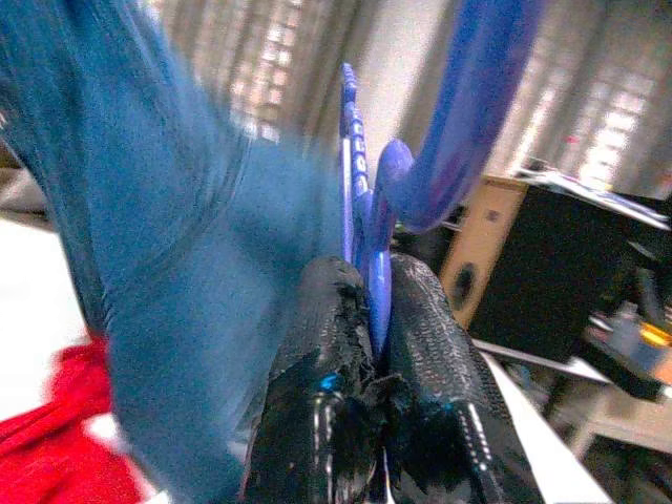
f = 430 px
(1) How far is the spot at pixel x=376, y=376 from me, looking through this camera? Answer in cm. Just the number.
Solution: 7
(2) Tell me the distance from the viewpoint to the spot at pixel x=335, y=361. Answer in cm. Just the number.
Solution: 6
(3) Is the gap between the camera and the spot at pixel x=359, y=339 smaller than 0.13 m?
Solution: Yes
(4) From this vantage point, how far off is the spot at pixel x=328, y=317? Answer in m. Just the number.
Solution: 0.07
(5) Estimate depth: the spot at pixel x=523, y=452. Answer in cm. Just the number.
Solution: 6
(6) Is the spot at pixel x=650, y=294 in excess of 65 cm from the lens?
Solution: Yes
